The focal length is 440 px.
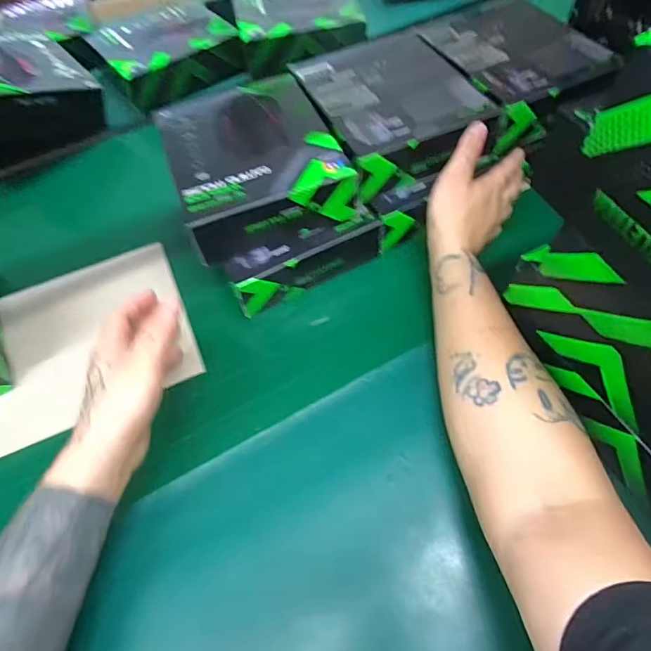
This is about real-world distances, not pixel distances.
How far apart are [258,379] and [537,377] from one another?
0.868ft

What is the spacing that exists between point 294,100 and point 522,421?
1.242 feet

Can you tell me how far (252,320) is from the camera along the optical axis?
46.1cm

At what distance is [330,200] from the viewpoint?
1.327ft

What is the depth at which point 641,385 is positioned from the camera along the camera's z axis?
0.277 meters

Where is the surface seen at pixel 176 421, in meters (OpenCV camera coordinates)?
(-0.141, 0.091, 0.415)

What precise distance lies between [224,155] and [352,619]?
0.412m

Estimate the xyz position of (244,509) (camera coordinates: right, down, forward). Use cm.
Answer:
(-6.4, 14.6, 34.9)

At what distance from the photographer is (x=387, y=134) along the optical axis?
0.421m

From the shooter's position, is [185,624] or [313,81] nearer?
[185,624]

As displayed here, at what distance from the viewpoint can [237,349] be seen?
454 millimetres

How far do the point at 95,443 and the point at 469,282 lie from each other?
0.307 meters

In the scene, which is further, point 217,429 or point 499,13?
point 499,13

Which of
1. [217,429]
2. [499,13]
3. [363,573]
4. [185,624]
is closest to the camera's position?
[185,624]

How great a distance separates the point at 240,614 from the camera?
1.050 ft

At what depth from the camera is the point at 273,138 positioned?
43.0 cm

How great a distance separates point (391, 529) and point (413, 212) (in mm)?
313

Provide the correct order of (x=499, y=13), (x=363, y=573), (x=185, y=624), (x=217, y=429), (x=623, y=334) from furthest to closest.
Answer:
(x=499, y=13) → (x=217, y=429) → (x=363, y=573) → (x=185, y=624) → (x=623, y=334)

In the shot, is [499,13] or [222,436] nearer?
[222,436]

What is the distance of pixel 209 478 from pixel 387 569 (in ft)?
0.515

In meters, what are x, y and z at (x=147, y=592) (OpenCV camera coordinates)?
(-0.126, 0.189, 0.312)

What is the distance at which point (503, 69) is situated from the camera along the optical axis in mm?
463

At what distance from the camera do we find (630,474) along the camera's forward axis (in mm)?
325
